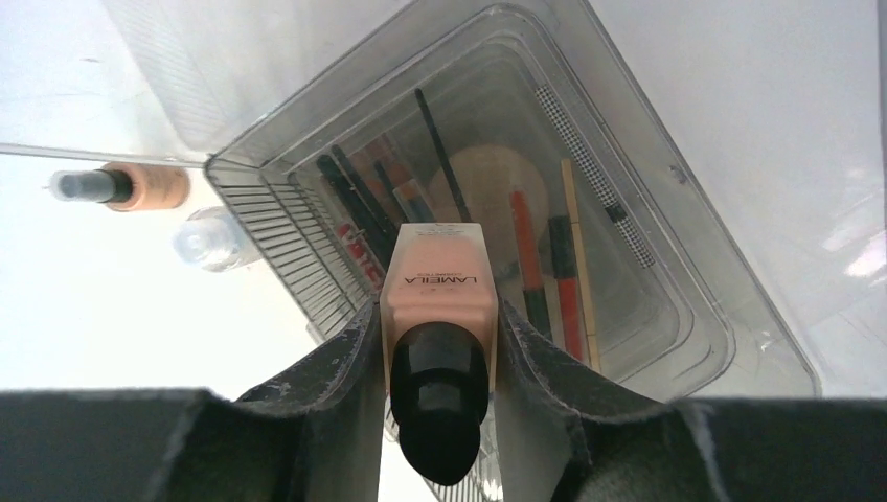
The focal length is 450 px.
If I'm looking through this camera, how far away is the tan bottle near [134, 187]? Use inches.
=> 12.3 inches
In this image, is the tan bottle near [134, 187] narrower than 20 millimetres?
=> no
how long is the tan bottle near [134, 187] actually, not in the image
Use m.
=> 0.092 metres
